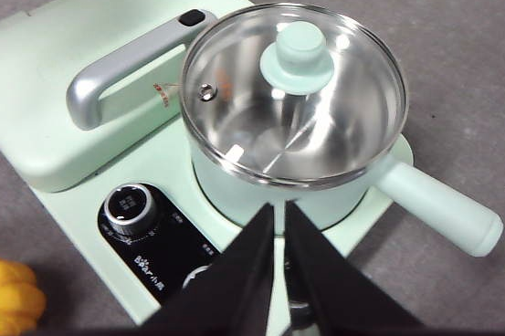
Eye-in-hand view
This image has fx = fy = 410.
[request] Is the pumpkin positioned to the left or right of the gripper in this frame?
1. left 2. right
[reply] 1.
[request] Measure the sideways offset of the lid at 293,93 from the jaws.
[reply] 0.9 cm right.
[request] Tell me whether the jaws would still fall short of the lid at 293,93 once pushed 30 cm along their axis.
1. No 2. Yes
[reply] 1.
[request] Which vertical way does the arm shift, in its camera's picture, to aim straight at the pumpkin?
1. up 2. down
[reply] 2.
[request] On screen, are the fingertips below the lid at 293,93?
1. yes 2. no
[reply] 1.
